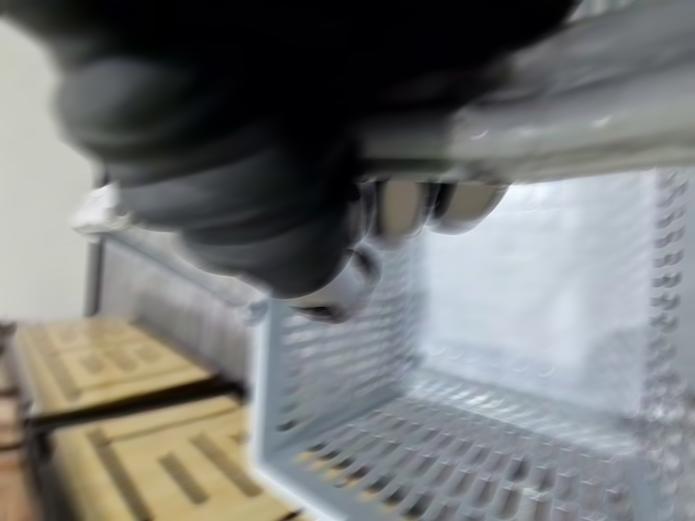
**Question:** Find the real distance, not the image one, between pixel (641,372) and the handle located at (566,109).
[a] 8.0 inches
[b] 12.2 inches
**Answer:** b

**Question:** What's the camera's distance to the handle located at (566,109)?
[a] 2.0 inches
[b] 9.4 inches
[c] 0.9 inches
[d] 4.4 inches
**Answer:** a

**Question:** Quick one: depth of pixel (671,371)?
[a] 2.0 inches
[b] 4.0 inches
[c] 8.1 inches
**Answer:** c

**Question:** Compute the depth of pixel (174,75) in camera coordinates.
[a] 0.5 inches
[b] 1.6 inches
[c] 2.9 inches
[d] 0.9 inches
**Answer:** b

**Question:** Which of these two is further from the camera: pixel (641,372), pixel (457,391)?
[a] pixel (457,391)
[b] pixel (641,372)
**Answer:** a

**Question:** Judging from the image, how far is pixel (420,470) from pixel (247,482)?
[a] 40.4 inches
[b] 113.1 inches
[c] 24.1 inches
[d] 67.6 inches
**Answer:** c

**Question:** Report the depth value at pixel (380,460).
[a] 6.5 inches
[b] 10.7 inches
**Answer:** b

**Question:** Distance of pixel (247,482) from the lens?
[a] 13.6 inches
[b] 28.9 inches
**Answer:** b

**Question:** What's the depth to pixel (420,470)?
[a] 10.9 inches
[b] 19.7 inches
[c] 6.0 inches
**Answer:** a

